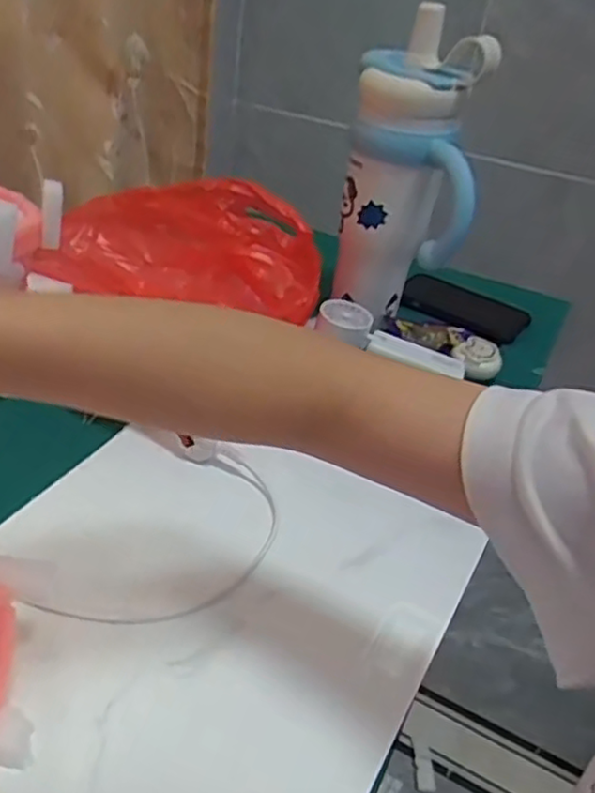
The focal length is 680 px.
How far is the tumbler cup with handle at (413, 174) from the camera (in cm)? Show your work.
Edges: (435, 1), (377, 325)
Physical size ≈ 32.0 cm
Apparent size = √((435 − 377)² + (325 − 1)²) = 329 px
Distance from the camera = focal length × physical size / apparent size = 680 × 32.0 / 329 = 66.1 cm
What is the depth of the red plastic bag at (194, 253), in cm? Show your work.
Edges: (34, 254), (318, 297)
Physical size ≈ 29.2 cm
Apparent size = √((318 − 34)² + (297 − 254)²) = 287 px
Distance from the camera = focal length × physical size / apparent size = 680 × 29.2 / 287 = 69.2 cm
